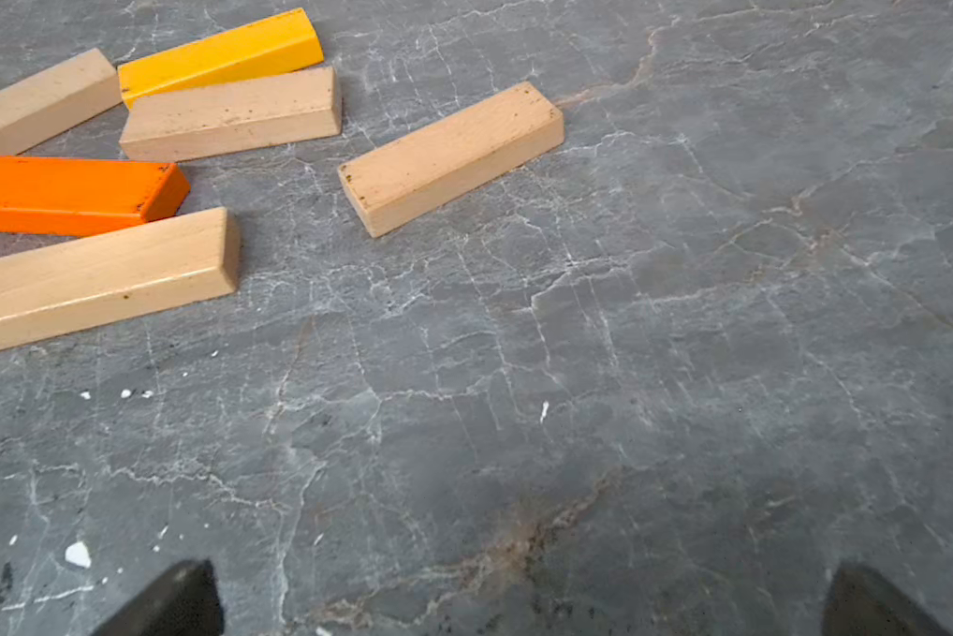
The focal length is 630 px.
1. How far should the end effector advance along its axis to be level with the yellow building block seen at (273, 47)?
About 0.243 meters.
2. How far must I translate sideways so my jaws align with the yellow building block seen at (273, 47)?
Left by 0.125 meters.
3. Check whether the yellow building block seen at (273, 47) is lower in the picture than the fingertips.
No.
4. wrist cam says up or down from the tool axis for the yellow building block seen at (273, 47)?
Up.
